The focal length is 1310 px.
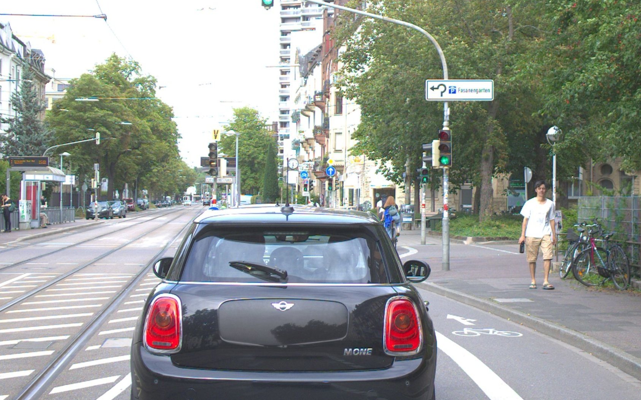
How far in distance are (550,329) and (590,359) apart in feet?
8.06

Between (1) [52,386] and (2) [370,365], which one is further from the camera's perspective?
(1) [52,386]

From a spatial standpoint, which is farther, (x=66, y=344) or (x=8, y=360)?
(x=66, y=344)

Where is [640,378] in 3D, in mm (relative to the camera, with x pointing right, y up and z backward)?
(2832, -1572, -11534)

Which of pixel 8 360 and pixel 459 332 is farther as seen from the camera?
pixel 459 332

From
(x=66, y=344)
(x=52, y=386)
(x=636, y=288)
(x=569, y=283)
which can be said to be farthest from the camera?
(x=569, y=283)

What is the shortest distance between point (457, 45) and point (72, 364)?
36.4 meters

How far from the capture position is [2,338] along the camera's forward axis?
47.6 feet

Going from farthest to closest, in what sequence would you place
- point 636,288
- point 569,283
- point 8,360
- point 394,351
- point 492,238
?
point 492,238 > point 569,283 > point 636,288 > point 8,360 > point 394,351

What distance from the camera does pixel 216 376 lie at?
6654 millimetres

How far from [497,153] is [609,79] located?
35619 millimetres

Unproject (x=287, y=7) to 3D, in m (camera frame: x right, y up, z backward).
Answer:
(-0.73, 4.23, -28.79)

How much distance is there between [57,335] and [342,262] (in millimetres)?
8554

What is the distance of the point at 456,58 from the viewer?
48.4 m

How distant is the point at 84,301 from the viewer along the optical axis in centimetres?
1969

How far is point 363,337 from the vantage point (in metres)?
6.61

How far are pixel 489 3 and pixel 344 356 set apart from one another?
44.2 metres

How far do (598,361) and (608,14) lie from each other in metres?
5.44

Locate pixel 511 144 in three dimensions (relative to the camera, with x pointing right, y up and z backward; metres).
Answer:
(7.35, 2.14, -50.19)

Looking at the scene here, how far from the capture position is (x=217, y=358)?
6.70 m

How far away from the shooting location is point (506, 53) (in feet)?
162

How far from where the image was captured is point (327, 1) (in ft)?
94.8

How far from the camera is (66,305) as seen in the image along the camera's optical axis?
1894 cm
